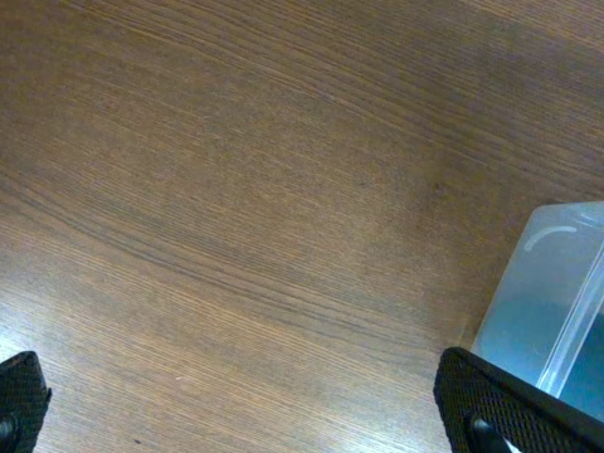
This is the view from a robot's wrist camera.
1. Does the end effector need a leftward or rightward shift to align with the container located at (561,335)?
right
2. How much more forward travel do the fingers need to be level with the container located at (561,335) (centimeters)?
~9.3 cm
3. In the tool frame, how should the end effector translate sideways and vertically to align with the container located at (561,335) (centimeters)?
right 16.5 cm and down 7.0 cm
